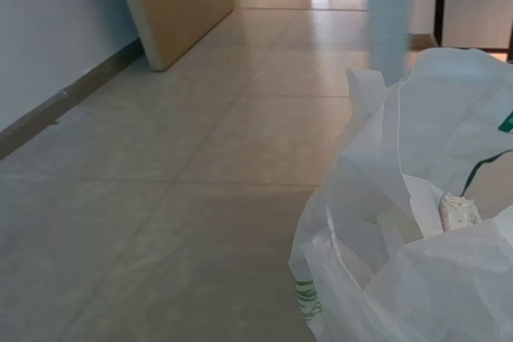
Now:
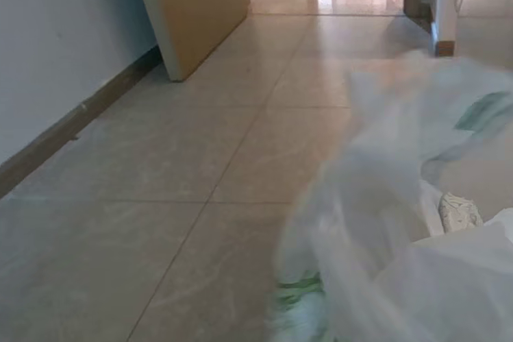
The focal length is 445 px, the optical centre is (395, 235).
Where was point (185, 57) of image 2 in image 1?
[167, 48]
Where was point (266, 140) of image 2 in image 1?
[236, 126]
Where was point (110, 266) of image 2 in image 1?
[76, 238]
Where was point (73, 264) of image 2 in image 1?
[42, 236]
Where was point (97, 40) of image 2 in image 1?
[79, 29]
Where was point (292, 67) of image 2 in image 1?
[271, 59]
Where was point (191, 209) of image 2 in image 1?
[158, 188]
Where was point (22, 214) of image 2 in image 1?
out of view
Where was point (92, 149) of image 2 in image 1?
[70, 133]
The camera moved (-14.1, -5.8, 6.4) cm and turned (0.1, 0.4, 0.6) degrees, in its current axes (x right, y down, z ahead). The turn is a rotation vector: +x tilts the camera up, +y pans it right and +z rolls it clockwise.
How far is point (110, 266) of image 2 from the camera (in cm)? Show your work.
Match in image 1: (76, 238)
Lens distortion: small
Corrected for the turn = (76, 238) rotated by (-0.1, -0.4, -0.6) degrees = (71, 242)
Shift in x = 71 - 110 = -39 px
Pixels from centre = 71 - 395 = -324 px
Depth = (focal length * move right - pixels from centre * move ahead) / shift = (445 * (-14.1) - (-324) * 6.4) / (-39) = (-6274.5 - (-2073.6)) / (-39) = -4200.9 / (-39) = 107.7 cm
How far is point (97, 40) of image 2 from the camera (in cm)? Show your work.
Match in image 1: (79, 29)
Lens distortion: small
Corrected for the turn = (79, 29) rotated by (-0.1, -0.4, -0.6) degrees = (72, 32)
Shift in x = 72 - 97 = -25 px
Pixels from centre = 72 - 395 = -323 px
Depth = (focal length * move right - pixels from centre * move ahead) / shift = (445 * (-14.1) - (-323) * 6.4) / (-25) = (-6274.5 - (-2067.2)) / (-25) = -4207.3 / (-25) = 168.3 cm
